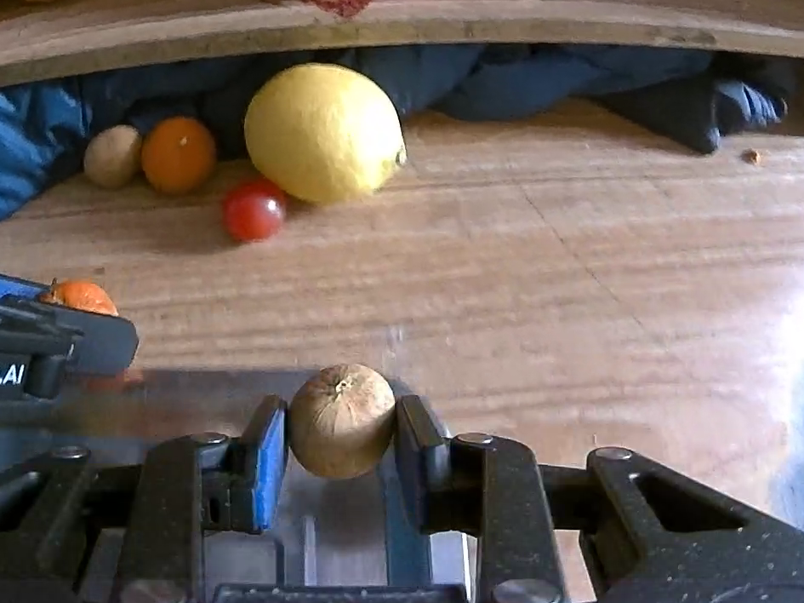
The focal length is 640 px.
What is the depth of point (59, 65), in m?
0.241
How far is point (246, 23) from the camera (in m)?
0.239
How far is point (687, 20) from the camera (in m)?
0.238
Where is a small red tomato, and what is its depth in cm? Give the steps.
Position in the image: (255, 209)
Opposite edges: (223, 214), (286, 206)
Apparent size = sqrt((286 - 223)^2 + (214 - 206)^2) = 64 px
Real size: about 2.5 cm
Distance = focal length * real size / apparent size = 640 * 2.5 / 64 = 25.0 cm
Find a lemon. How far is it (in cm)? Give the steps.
Position in the image: (322, 128)
Opposite edges: (247, 151), (397, 113)
Apparent size = sqrt((397 - 247)^2 + (151 - 113)^2) = 155 px
Real size: about 6.0 cm
Distance = focal length * real size / apparent size = 640 * 6.0 / 155 = 24.8 cm
